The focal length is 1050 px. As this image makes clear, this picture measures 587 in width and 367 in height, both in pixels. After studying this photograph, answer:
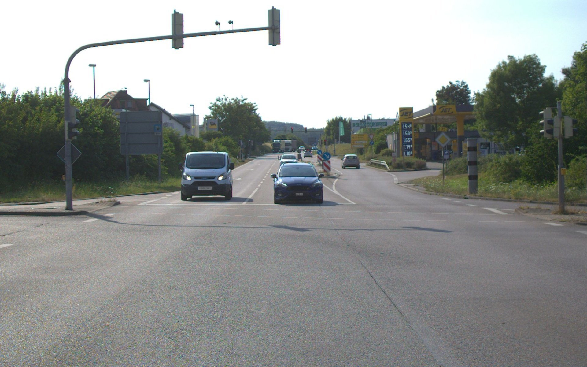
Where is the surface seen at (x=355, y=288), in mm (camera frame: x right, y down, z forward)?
(798, 1354, 13133)

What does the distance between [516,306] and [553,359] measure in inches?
125

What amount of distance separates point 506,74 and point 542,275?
58.8m

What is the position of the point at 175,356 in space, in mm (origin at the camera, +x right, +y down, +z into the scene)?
(-932, 1418, 8458)

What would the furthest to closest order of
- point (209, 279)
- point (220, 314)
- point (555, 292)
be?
point (209, 279) > point (555, 292) > point (220, 314)

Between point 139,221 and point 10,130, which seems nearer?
point 139,221

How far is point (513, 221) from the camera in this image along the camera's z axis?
26.9 meters

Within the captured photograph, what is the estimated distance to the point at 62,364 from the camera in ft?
26.5

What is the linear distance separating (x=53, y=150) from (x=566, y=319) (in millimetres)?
48331

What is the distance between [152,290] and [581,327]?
531 cm

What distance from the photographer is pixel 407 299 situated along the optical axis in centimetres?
1203

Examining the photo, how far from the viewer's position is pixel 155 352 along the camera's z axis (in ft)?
28.3

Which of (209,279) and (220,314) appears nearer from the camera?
(220,314)

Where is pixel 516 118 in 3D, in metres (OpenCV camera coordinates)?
(15.26, -4.14, 71.07)

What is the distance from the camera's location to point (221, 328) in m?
9.84

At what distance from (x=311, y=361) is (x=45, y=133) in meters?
47.7

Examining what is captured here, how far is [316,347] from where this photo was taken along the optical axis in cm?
880

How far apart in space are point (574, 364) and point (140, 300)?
215 inches

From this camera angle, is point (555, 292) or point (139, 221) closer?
point (555, 292)

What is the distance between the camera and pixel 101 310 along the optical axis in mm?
11138

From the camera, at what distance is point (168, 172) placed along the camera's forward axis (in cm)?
7072

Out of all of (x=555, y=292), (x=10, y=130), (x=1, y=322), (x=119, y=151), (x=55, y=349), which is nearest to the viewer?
(x=55, y=349)

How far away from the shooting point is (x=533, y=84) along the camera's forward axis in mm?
71788
